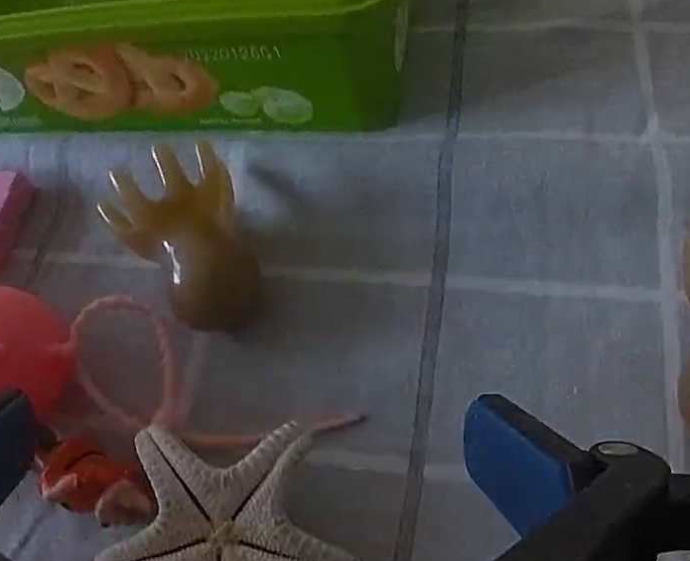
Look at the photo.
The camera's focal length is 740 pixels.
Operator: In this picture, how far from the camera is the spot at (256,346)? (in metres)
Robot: 0.221
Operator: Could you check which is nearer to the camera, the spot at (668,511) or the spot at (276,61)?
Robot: spot at (668,511)
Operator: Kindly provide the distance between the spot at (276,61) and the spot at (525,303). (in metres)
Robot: 0.107
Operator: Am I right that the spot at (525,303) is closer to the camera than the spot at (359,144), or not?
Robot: yes
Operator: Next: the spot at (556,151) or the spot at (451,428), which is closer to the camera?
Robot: spot at (451,428)
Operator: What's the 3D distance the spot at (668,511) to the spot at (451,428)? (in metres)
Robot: 0.116
